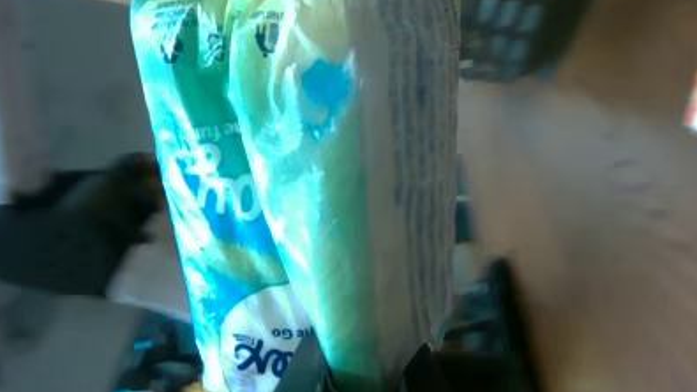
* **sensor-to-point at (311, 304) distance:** 8 cm
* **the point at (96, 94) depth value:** 354 cm
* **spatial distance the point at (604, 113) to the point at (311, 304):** 45 cm
